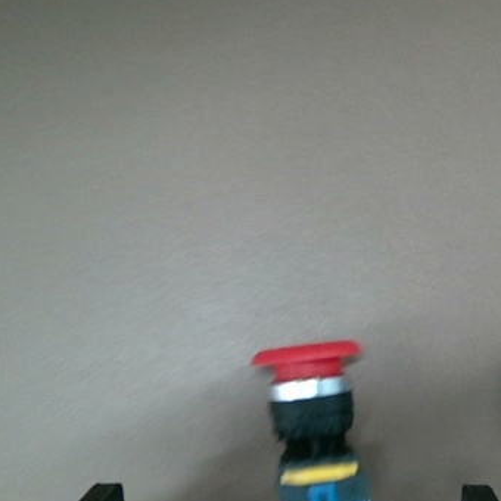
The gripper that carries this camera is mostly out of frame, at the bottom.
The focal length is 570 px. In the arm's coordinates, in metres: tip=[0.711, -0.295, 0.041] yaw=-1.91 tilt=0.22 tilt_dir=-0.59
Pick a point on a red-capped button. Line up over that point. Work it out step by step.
Red-capped button: at (313, 475)
Going straight down, the gripper lands at: (295, 483)
Gap right in the image ≈ 0.007 m
Gap up in the image ≈ 0.002 m
Image right, in the arm's axes = (cos(yaw), sin(yaw)) = (cos(-1.91), sin(-1.91)) = (-0.333, -0.943)
Image up, in the arm's axes = (-sin(yaw), cos(yaw)) = (0.943, -0.333)
Move = gap right × image right + gap up × image up = 0.007 × (-0.333, -0.943) + 0.002 × (0.943, -0.333) = (0.000, -0.007) m
Goal = tip + move = (0.711, -0.295) + (0.000, -0.007) = (0.711, -0.302) m
Distance to move = √(0.000² + (-0.007)²) = 0.007 m
Lined up before moving (within 0.02 m)? 0.007 < 0.02, so yes
